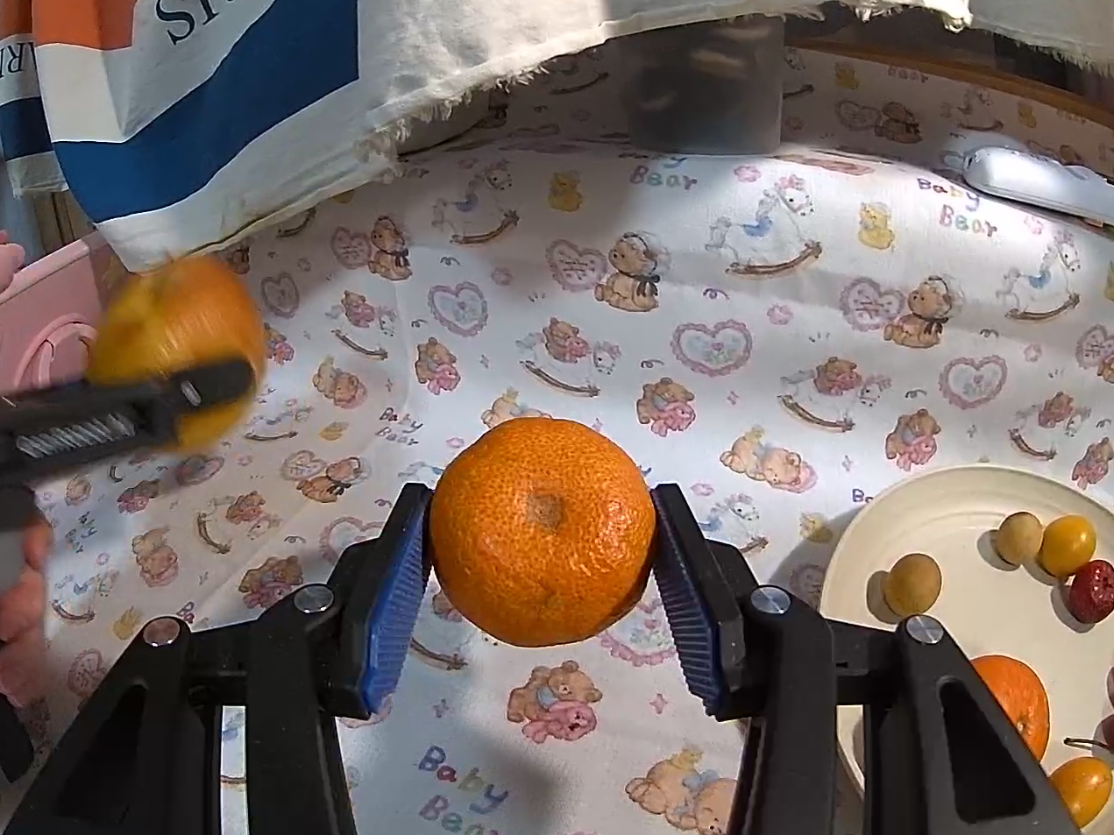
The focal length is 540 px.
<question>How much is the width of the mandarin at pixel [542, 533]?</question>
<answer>approx. 4.5 centimeters</answer>
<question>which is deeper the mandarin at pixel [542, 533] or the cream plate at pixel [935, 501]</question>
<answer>the cream plate</answer>
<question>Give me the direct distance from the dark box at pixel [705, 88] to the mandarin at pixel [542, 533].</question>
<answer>approx. 20.1 centimeters</answer>
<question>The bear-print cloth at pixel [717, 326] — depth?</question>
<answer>approx. 22.7 centimeters</answer>
